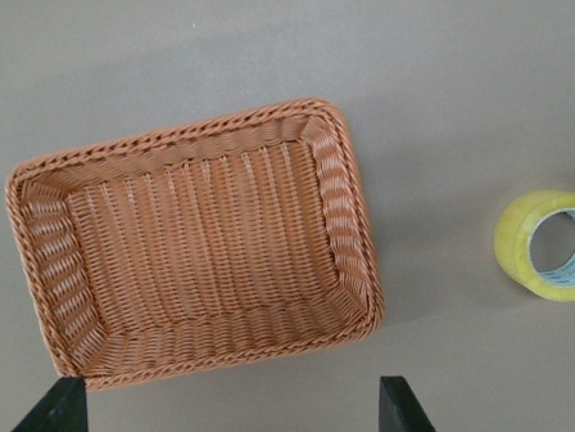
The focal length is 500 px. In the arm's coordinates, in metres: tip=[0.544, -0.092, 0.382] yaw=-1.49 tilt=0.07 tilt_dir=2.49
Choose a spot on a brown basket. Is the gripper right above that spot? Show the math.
Brown basket: pixel (31, 270)
Going straight down, the gripper lands at: (272, 209)
Offset right in the image ~ -0.240 m
Offset up in the image ~ -0.050 m
Image right, in the arm's axes = (cos(yaw), sin(yaw)) = (cos(-1.49), sin(-1.49)) = (0.081, -0.997)
Image up, in the arm's axes = (-sin(yaw), cos(yaw)) = (0.997, 0.081)
Move = offset right * image right + offset up * image up = -0.240 * (0.081, -0.997) + (-0.050) * (0.997, 0.081) = (-0.069, 0.235) m
Target = tip + move = (0.544, -0.092) + (-0.069, 0.235) = (0.475, 0.143) m
Length of the move = sqrt((-0.069)**2 + 0.235**2) = 0.245 m
Lined up (within 0.02 m)? 0.245 >= 0.02, so no
